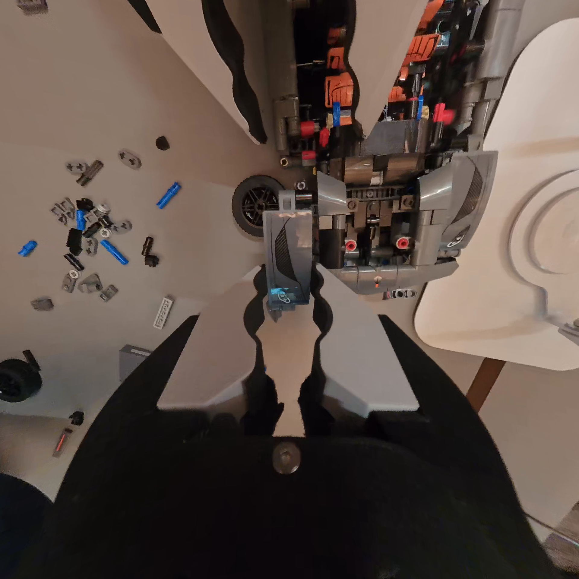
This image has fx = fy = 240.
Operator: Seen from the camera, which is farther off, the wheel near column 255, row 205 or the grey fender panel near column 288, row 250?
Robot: the wheel
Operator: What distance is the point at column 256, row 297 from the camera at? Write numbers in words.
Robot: ten centimetres
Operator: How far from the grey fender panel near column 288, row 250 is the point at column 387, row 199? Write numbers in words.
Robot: seven centimetres
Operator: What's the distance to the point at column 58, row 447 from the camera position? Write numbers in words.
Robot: twenty-seven centimetres
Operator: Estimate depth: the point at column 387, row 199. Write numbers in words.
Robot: fifteen centimetres
